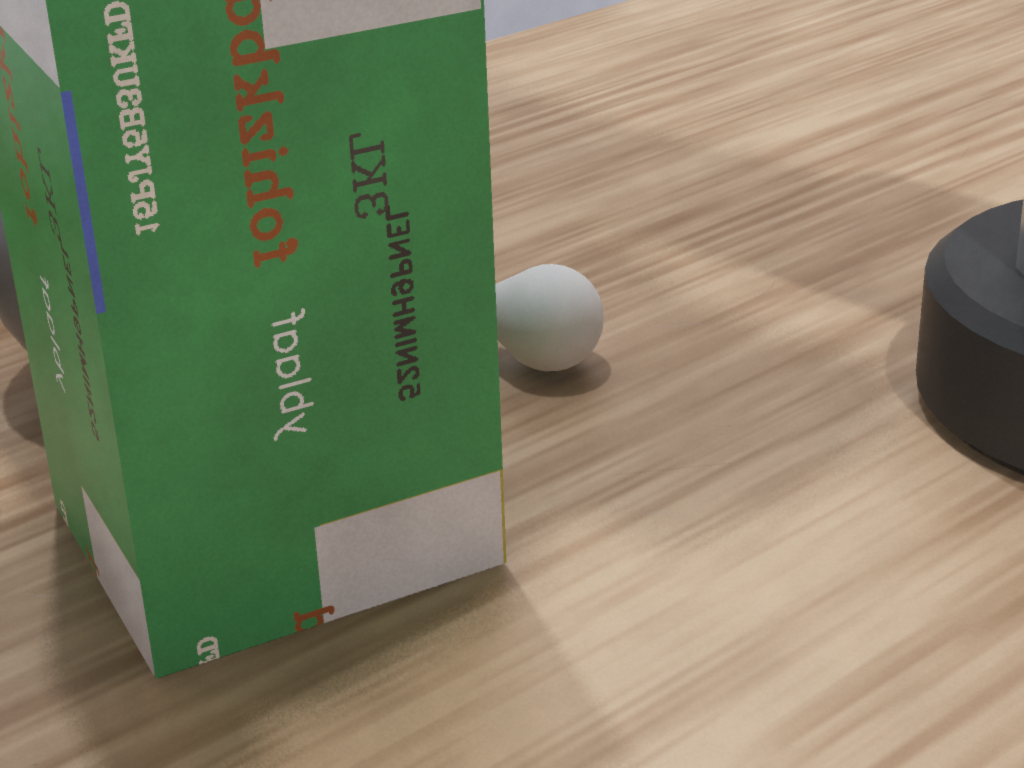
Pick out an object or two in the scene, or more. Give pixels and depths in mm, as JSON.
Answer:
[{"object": "bulb", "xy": [548, 317], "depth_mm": 421}]

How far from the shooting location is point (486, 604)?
353 mm

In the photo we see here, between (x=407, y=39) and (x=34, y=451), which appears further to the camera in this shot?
(x=34, y=451)

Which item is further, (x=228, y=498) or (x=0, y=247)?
(x=0, y=247)

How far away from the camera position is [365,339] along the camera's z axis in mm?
325

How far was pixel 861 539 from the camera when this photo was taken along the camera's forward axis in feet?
1.21

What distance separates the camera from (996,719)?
318mm

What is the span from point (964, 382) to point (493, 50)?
12.30 inches

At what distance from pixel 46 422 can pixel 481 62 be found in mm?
128

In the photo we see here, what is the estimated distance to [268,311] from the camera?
313 millimetres

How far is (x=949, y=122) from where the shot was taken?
22.72 inches

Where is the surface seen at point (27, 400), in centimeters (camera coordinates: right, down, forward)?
(-11.8, 0.4, 43.3)

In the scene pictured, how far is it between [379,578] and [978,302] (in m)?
0.14

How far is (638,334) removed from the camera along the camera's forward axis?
1.487 feet

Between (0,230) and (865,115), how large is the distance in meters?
0.30

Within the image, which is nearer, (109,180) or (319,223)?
(109,180)

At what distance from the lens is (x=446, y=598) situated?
356 mm

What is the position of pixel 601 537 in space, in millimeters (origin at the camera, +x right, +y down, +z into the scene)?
(19, 32, 373)
